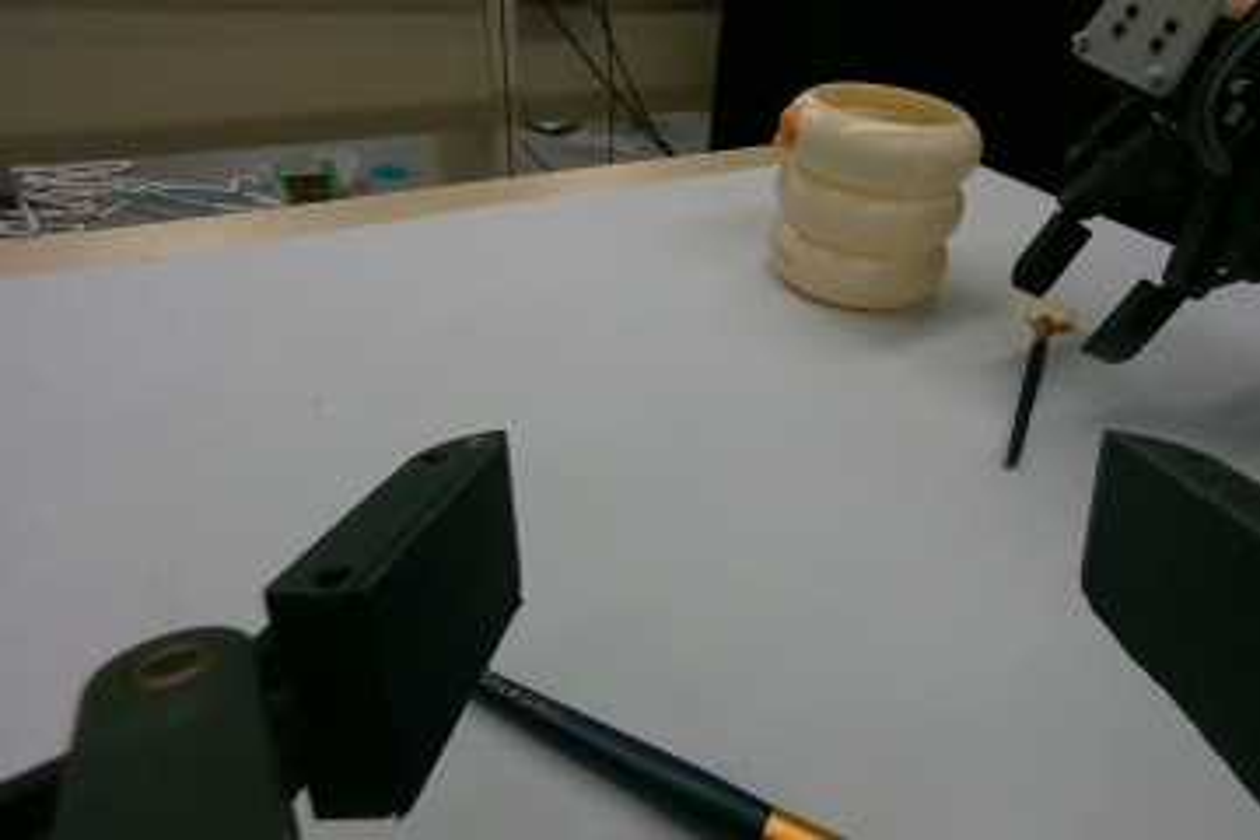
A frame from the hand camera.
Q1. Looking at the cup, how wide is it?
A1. Maybe 3.8 inches.

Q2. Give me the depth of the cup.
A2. Roughly 14.6 inches.

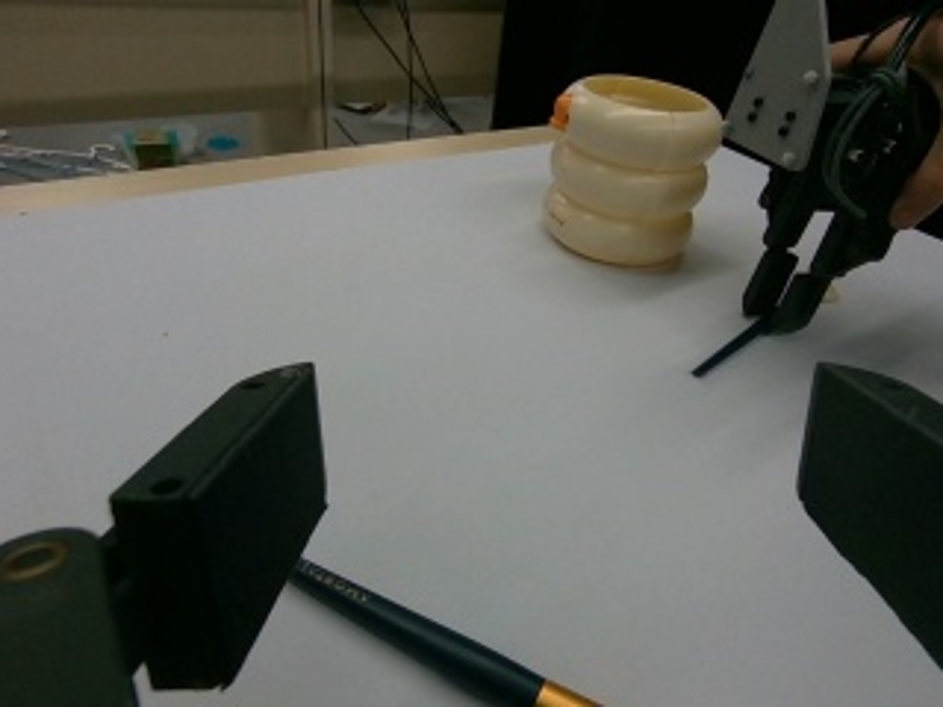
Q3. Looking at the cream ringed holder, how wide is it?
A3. Maybe 3.9 inches.

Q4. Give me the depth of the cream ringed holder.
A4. Roughly 14.7 inches.

